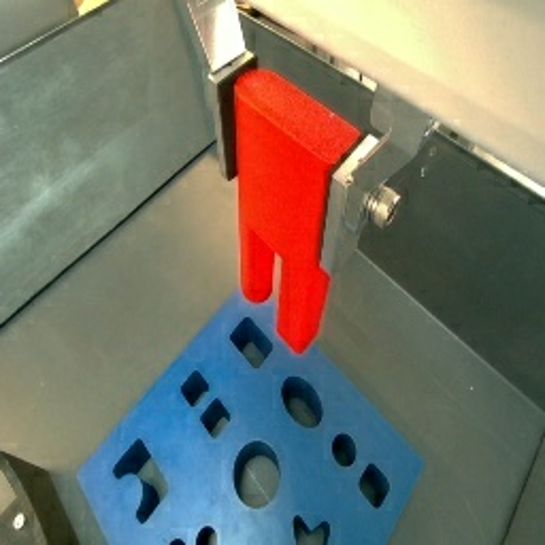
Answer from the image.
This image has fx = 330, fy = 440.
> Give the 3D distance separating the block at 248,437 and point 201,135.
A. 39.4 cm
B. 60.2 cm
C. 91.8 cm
A
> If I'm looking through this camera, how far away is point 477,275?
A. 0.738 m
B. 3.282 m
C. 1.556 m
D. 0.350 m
D
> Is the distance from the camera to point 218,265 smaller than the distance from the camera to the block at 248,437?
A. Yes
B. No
B
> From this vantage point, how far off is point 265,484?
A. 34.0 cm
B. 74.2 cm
A
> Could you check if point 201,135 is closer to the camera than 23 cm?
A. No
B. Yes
A
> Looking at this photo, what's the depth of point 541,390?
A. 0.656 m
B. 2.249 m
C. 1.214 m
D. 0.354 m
D
